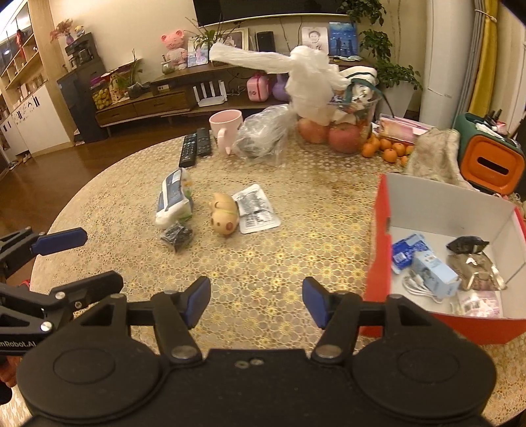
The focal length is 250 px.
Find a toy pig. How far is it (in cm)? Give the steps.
Position in the image: (224, 217)
Edges: (210, 215), (238, 213)
Size in pixels = sqrt((238 - 210)^2 + (215 - 213)^2) = 28 px
True size: about 4.8 cm
Distance = focal length * true size / size in pixels = 250 * 4.8 / 28 = 42.9 cm
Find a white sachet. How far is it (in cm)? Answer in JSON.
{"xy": [258, 213], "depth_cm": 43.2}
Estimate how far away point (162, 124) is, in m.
2.010
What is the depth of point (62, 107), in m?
1.943
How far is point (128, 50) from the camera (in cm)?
166.5
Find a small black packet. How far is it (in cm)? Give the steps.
Position in the image: (178, 235)
Edges: (169, 245), (185, 226)
Size in pixels = sqrt((185 - 169)^2 + (245 - 226)^2) = 25 px
True size: about 4.3 cm
Distance = focal length * true size / size in pixels = 250 * 4.3 / 25 = 43.0 cm
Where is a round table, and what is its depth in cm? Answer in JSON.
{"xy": [306, 259], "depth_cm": 37.2}
